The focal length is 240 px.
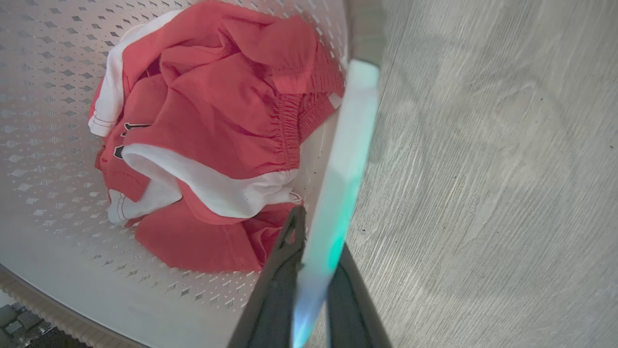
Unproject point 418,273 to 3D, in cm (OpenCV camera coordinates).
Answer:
(12.2, 11.1, 25.9)

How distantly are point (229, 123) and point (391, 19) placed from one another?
17.2 cm

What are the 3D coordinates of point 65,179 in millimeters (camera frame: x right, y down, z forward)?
(-218, 7, 207)

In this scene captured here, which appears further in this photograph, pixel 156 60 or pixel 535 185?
pixel 535 185

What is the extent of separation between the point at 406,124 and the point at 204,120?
0.585 feet

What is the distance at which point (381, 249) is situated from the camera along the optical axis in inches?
10.36

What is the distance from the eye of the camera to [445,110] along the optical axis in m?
0.218

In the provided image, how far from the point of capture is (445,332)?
0.266 m

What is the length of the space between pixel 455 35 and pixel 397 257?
8.79 inches

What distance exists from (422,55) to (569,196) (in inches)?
7.42

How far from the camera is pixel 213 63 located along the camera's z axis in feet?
0.529

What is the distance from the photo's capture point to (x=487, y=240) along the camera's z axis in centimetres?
23.4

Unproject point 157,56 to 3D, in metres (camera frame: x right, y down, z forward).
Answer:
(-0.116, -0.090, 0.181)

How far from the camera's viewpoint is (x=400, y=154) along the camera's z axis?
0.237 metres

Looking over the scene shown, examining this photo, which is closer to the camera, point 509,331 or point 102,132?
point 102,132

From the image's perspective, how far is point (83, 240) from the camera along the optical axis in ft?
0.620

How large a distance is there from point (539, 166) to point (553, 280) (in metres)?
0.121

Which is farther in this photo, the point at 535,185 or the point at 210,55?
the point at 535,185

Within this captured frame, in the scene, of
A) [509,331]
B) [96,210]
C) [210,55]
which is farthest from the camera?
[509,331]

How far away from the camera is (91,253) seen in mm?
183

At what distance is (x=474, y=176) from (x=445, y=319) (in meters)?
0.166

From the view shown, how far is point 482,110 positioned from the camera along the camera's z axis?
0.691 ft

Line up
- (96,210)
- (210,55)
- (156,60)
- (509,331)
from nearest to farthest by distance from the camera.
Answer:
(210,55) → (156,60) → (96,210) → (509,331)
